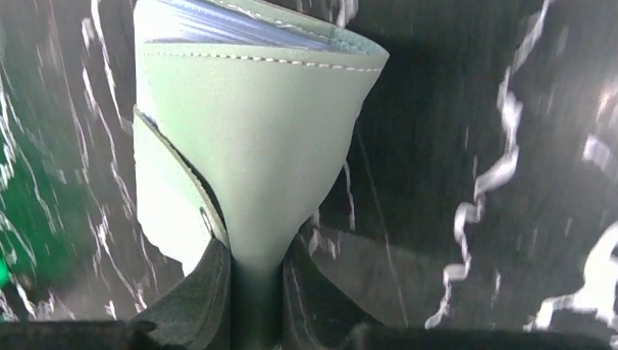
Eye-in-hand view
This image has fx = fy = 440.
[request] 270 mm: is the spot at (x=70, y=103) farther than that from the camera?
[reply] no
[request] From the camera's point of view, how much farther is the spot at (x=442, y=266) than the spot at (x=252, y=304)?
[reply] 29 mm
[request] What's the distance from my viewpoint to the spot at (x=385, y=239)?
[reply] 152 mm
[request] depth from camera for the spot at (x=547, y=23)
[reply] 103 mm
